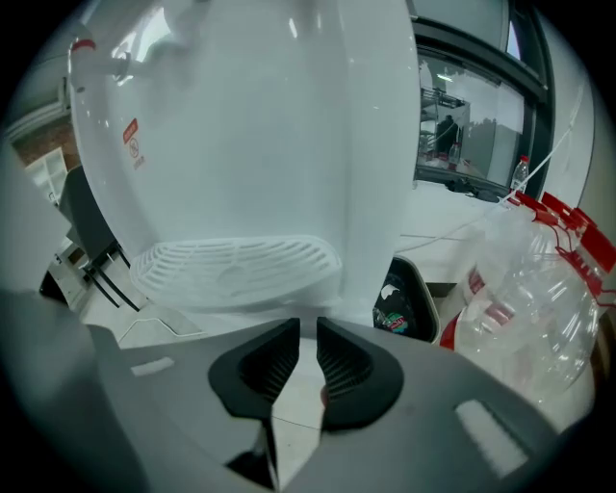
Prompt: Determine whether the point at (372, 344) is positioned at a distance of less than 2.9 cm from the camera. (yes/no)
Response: No.

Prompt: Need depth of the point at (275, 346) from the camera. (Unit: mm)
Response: Approximately 74 mm.

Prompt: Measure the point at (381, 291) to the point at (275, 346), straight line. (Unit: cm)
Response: Approximately 38.4 cm.

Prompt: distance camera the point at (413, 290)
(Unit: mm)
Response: Approximately 328 mm.

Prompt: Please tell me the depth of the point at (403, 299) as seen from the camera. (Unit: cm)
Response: Approximately 34.0 cm.

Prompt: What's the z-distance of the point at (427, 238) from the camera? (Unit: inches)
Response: Approximately 13.9 in.

